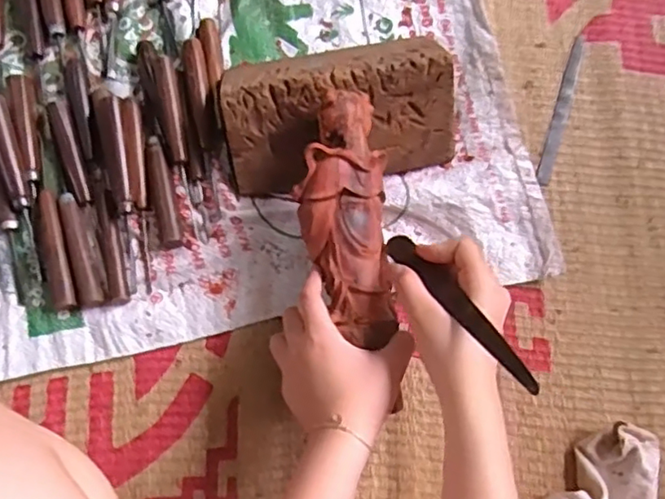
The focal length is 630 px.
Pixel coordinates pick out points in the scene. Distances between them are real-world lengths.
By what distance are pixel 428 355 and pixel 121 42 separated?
1.432ft

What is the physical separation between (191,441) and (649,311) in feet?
1.414

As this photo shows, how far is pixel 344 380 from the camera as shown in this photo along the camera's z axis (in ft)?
1.470

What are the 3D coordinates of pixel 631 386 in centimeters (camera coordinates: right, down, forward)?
(26.8, 12.2, 55.9)

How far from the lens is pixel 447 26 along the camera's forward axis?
0.625m

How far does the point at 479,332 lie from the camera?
41.1cm

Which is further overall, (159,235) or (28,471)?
(159,235)

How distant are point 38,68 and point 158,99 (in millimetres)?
127

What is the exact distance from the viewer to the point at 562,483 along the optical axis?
54.1cm

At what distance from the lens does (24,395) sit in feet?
1.823

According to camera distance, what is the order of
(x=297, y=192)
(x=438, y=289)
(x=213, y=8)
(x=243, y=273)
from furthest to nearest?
(x=213, y=8) → (x=243, y=273) → (x=297, y=192) → (x=438, y=289)

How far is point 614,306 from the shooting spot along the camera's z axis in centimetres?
57.7

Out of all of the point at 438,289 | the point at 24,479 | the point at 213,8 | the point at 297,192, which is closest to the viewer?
the point at 24,479

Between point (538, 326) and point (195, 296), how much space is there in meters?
0.314

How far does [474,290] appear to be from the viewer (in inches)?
17.13

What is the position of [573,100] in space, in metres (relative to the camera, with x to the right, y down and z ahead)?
(0.236, -0.146, 0.614)

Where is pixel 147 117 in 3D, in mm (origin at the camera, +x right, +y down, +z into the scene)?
(-178, -127, 602)

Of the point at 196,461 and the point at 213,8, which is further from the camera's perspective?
the point at 213,8

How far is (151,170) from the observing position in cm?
58.8

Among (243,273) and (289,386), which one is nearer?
(289,386)

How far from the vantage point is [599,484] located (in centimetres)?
52.2

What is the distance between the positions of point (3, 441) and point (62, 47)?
0.473m

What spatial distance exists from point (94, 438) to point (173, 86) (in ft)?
1.072
